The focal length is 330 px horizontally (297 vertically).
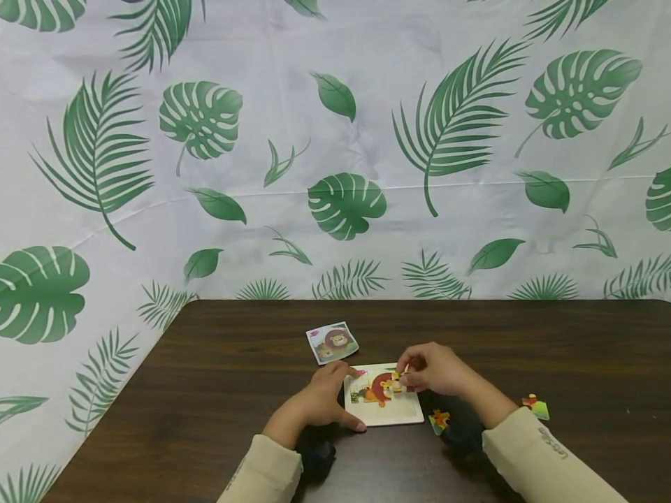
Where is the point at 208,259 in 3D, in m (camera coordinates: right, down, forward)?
(-0.269, 0.020, 0.709)

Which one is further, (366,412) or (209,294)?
(209,294)

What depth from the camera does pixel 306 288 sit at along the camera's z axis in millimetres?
727

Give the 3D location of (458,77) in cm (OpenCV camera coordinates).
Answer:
(18.8, -29.4, 50.8)

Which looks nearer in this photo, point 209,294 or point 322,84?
point 322,84

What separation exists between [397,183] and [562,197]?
11.65 inches

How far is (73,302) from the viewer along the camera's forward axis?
0.486 meters

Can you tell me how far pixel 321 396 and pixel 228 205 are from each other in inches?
16.09

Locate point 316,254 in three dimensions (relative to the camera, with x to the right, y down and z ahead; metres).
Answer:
(-0.039, 0.008, 0.689)

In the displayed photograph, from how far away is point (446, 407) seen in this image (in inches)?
19.18

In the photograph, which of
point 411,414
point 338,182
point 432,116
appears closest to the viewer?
point 411,414

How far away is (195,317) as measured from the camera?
69.6 centimetres

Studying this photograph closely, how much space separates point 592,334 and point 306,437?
546 millimetres

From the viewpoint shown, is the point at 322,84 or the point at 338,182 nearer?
the point at 322,84

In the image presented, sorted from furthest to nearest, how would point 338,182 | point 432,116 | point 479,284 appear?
point 479,284 → point 338,182 → point 432,116

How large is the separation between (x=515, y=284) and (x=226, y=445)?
605 mm

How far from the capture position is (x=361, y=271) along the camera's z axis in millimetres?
702

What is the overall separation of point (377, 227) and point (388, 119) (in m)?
0.214

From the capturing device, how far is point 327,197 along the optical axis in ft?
2.052

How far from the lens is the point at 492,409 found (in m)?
0.374

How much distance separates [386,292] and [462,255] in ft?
0.585

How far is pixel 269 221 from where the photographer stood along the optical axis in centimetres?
66.2

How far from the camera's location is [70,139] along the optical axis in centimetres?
47.2
